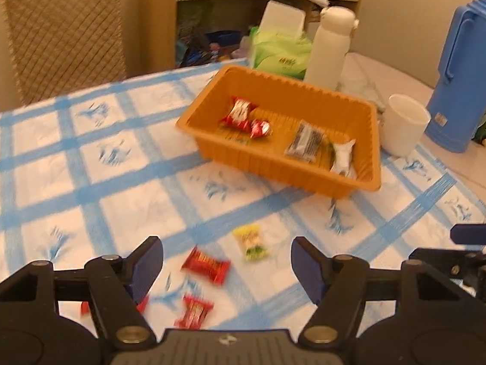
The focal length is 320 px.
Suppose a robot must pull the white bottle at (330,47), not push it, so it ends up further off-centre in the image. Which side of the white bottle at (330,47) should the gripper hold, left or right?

right

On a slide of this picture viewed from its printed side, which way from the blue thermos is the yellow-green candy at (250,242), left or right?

left

